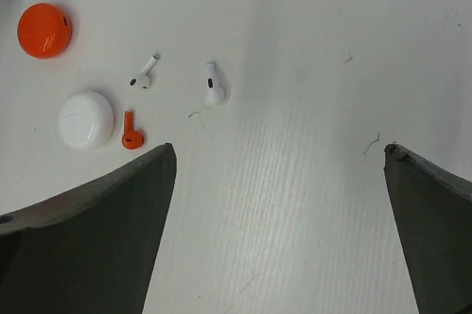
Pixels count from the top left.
Of right or left, which half of the picture contains the orange disc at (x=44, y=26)?
left

From the camera's view, which side of the gripper, left or right, is opposite the side the orange disc is on?
right

